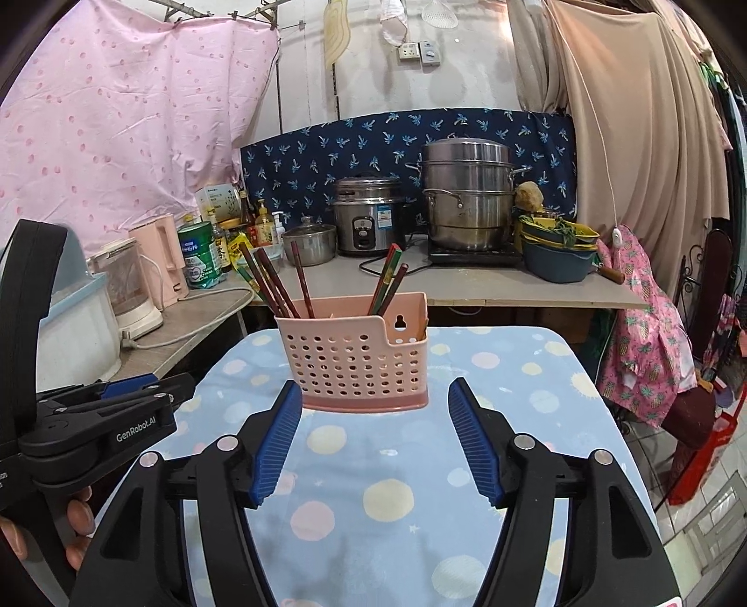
For the pink perforated utensil holder, the width is 178 millimeters.
The camera sees the pink perforated utensil holder at a depth of 349 millimeters.
Of the light blue planet-print cloth and the steel steamer pot located at (x=468, y=175), the one nearer the lens is the light blue planet-print cloth.
